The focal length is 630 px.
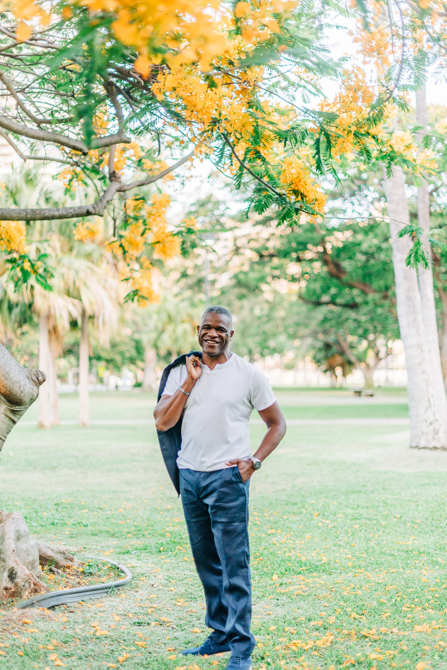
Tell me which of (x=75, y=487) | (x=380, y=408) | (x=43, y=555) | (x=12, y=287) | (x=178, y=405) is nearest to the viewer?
(x=178, y=405)

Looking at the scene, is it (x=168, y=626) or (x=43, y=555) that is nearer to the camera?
(x=168, y=626)

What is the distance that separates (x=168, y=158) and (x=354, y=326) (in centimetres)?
2921

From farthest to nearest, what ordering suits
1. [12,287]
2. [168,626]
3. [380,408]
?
[380,408] → [12,287] → [168,626]

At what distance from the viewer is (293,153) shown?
245 inches

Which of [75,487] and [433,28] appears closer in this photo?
[433,28]

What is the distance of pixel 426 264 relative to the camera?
219 inches

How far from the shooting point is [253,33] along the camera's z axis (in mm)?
3547

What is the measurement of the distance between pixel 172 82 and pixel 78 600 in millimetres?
3808

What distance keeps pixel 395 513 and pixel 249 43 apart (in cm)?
585

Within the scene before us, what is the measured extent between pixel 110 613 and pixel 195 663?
1087 millimetres

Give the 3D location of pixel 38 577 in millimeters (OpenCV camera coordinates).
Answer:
(-1437, 1881, 4918)

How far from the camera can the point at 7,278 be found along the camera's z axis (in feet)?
25.2

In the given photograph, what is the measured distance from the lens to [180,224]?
24.9 feet

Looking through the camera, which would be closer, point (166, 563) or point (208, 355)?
point (208, 355)

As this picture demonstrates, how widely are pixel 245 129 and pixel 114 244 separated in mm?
3474

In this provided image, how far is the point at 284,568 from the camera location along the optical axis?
5.62 metres

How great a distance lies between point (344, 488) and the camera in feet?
32.0

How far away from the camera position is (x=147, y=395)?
160ft

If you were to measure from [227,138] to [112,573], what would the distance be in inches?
149

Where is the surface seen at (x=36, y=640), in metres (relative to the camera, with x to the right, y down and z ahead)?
(-1.17, 1.90, 3.94)

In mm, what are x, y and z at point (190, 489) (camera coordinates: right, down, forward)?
(-190, 882, 3615)

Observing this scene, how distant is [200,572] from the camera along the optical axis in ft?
12.3
